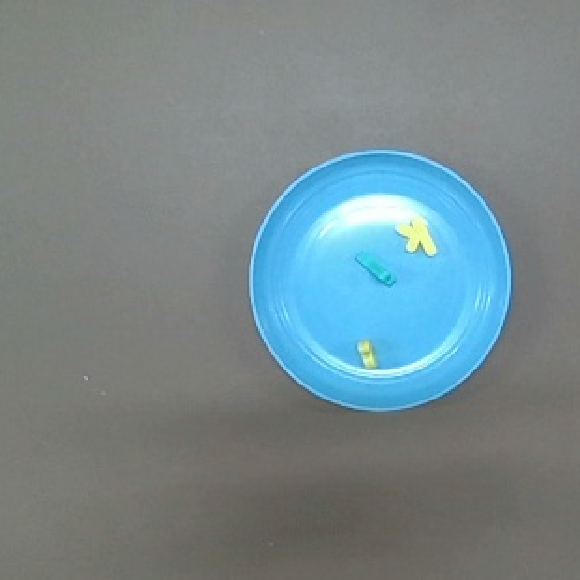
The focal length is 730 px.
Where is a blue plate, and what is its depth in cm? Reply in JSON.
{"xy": [317, 279], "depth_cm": 56.4}
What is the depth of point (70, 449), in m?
0.586
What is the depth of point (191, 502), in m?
0.593
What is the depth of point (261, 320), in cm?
55.1
